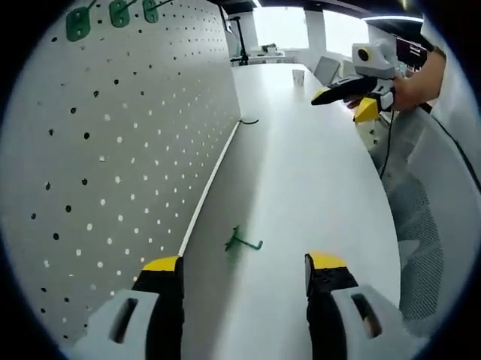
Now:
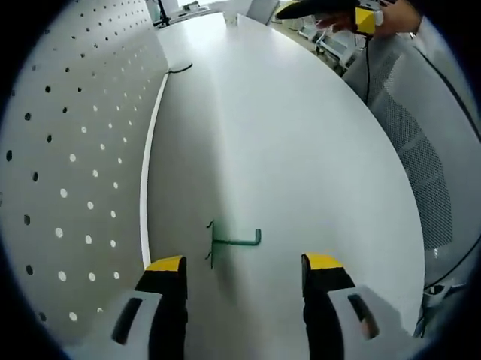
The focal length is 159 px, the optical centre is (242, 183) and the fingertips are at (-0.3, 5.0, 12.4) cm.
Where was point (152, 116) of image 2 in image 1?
[218, 160]
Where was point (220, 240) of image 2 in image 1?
[238, 238]
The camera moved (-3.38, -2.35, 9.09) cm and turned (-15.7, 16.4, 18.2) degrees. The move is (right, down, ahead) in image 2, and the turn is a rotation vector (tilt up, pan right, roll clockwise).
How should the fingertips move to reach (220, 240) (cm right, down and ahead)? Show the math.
Same point in image 1: (238, 238)
Lens distortion: small
With the camera's turn undone = (238, 238) rotated by (15.7, -16.4, -18.2) degrees = (204, 200)
Disparity in y = 200 - 240 = -40 px
Pixels from centre = 200 - 183 = 17 px
Depth = (focal length * move down - pixels from centre * move ahead) / disparity = (159 * (-2.35) - 17 * 9.09) / (-40) = (-373.65 - 154.53) / (-40) = -528.18 / (-40) = 13.2 cm
Right of the camera ~ -2.0 cm
Down from the camera ~ 5.0 cm
Offset = (right, down, depth) - fingertips = (-2.0, 5.0, 13.2) - (-0.3, 5.0, 12.4) = (-1.7, 0.0, 0.8) cm
Is that point where the fingertips would close? maybe
